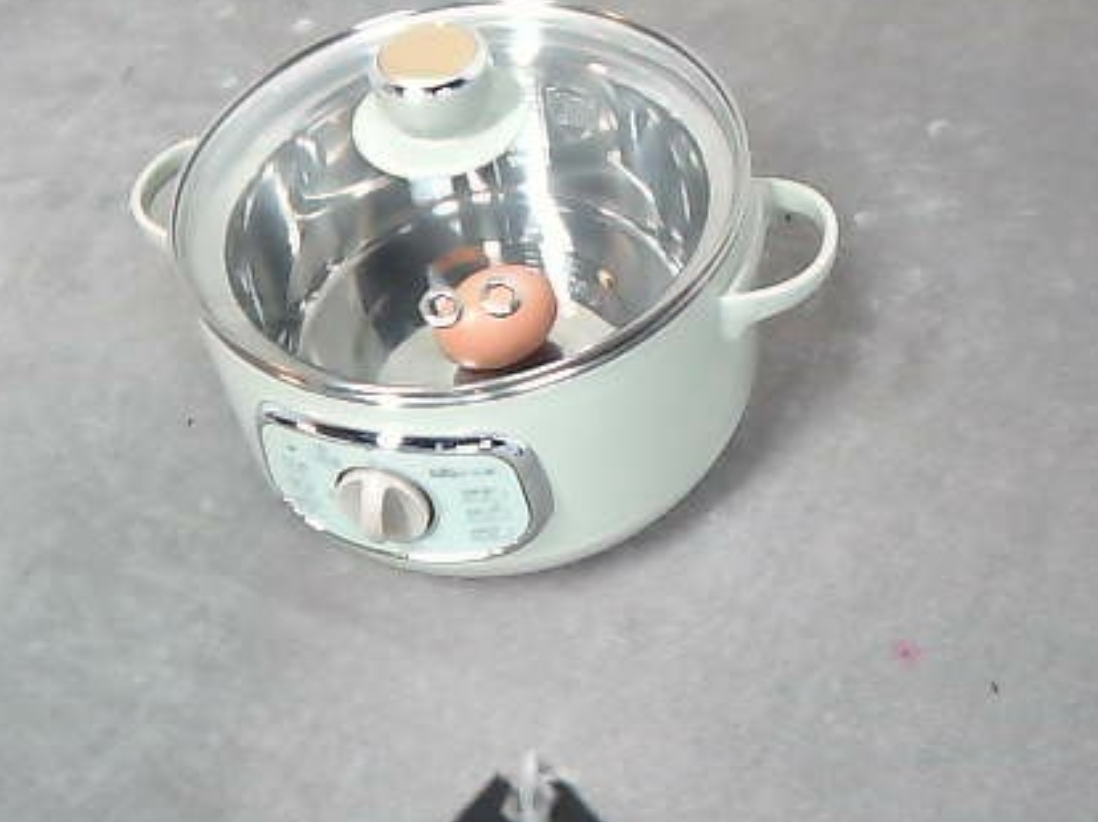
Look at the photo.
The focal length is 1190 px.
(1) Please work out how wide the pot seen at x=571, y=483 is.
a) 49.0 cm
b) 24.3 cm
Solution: b
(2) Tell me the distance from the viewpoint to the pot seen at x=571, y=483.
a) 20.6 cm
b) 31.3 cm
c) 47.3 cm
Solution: c
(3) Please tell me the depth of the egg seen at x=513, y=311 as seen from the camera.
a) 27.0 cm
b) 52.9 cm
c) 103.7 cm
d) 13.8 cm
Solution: b
